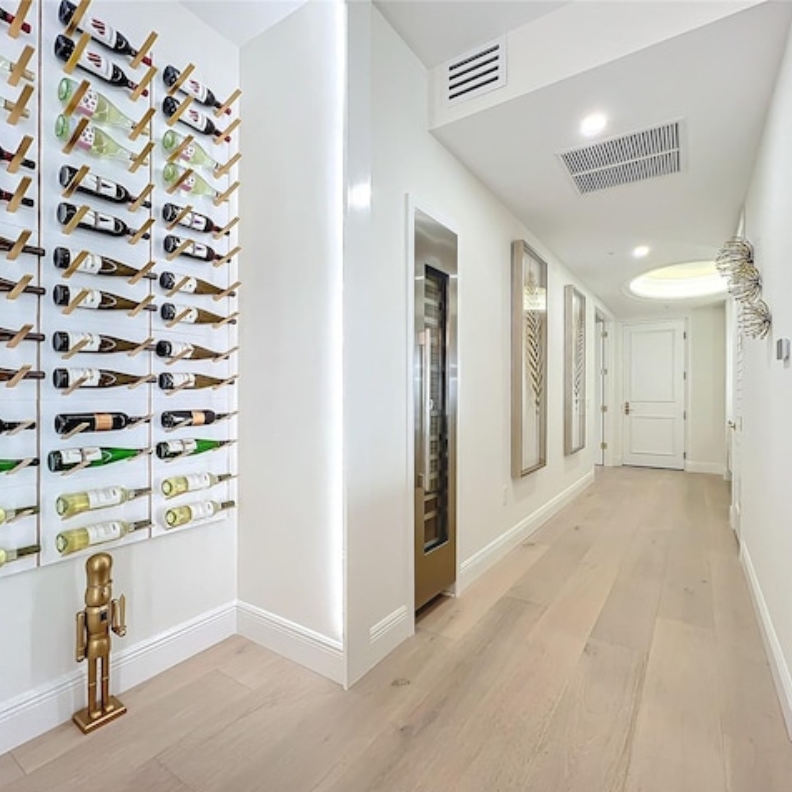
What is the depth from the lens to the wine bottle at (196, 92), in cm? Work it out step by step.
Opposite edges: (162, 72), (229, 113)
Physical size across the line of sight ~ 34.8 cm
Apparent size = sqrt((229 - 162)**2 + (113 - 72)**2) = 79 px
Focal length ~ 450 px
Distance from the camera = focal length * physical size / apparent size = 450 * 34.8 / 79 = 198.2 cm
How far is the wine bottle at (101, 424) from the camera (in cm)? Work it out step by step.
Opposite edges: (54, 424), (149, 421)
Physical size across the line of sight ~ 34.6 cm
Apparent size = sqrt((149 - 54)**2 + (424 - 421)**2) = 95 px
Distance from the camera = focal length * physical size / apparent size = 450 * 34.6 / 95 = 163.9 cm
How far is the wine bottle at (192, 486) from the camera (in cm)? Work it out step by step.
Opposite edges: (160, 493), (232, 474)
Physical size across the line of sight ~ 32.2 cm
Apparent size = sqrt((232 - 160)**2 + (493 - 474)**2) = 74 px
Distance from the camera = focal length * physical size / apparent size = 450 * 32.2 / 74 = 195.8 cm
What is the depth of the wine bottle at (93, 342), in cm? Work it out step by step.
Opposite edges: (52, 341), (144, 343)
Physical size across the line of sight ~ 33.3 cm
Apparent size = sqrt((144 - 52)**2 + (343 - 341)**2) = 92 px
Distance from the camera = focal length * physical size / apparent size = 450 * 33.3 / 92 = 162.9 cm
